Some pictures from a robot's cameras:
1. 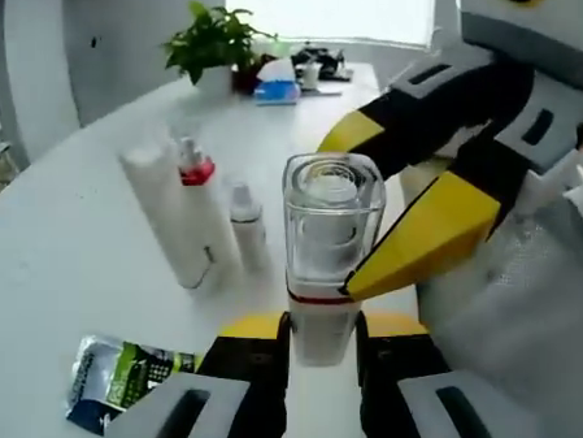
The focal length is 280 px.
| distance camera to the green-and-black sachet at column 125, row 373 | 203 mm |
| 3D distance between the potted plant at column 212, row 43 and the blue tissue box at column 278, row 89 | 285 mm |
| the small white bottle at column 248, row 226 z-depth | 255 mm |
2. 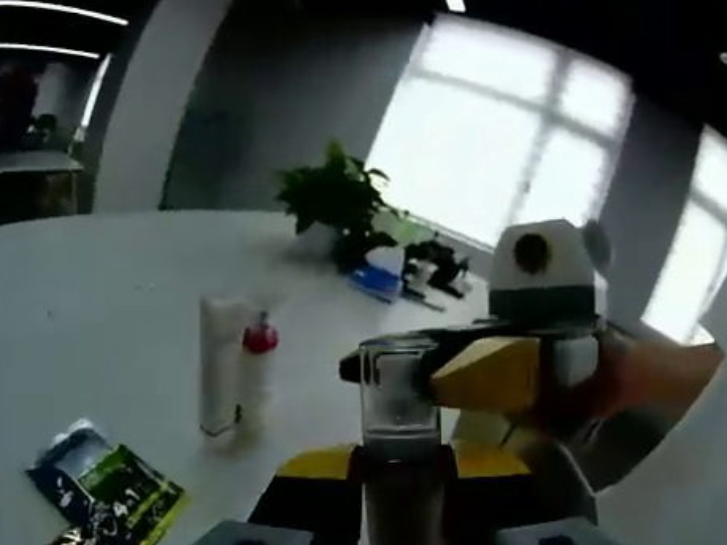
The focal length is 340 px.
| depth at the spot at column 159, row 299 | 540 mm |
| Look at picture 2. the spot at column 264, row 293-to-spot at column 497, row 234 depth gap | 1464 mm |
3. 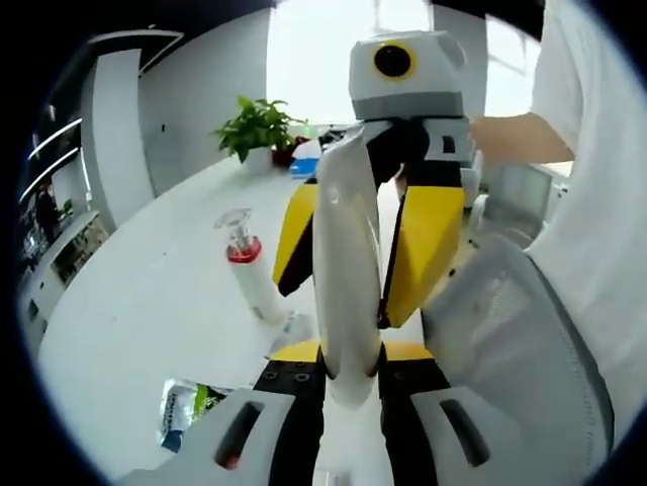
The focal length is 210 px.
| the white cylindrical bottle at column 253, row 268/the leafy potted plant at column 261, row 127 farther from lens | the leafy potted plant |
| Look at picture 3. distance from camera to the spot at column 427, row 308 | 303 mm |
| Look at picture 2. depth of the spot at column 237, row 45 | 2689 mm |
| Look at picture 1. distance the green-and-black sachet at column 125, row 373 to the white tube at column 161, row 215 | 170 mm |
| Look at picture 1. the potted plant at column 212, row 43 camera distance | 737 mm |
